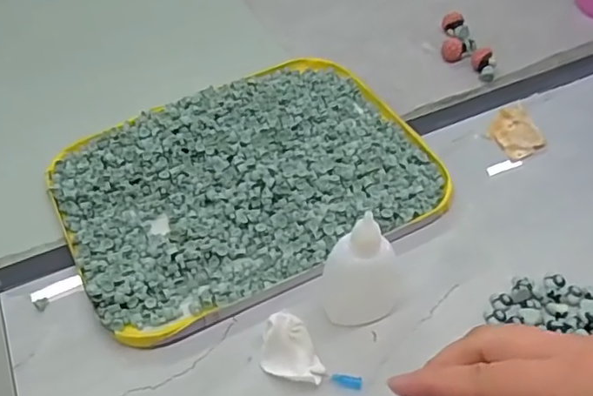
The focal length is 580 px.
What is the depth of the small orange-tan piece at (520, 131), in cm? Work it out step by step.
Opposite edges: (499, 109), (530, 155)
True size: about 4.3 cm
Apparent size = sqrt((530 - 499)^2 + (155 - 109)^2) = 55 px
Distance = focal length * true size / apparent size = 580 * 4.3 / 55 = 45.3 cm
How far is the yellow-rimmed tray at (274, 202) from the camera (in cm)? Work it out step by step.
Opposite edges: (83, 288), (421, 136)
True size: about 28.3 cm
Apparent size = sqrt((421 - 83)^2 + (288 - 136)^2) = 371 px
Distance = focal length * true size / apparent size = 580 * 28.3 / 371 = 44.2 cm
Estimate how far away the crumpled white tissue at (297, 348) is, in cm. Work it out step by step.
Opposite edges: (291, 313), (291, 380)
True size: about 4.0 cm
Apparent size = 380 - 313 = 67 px
Distance = focal length * true size / apparent size = 580 * 4.0 / 67 = 34.6 cm
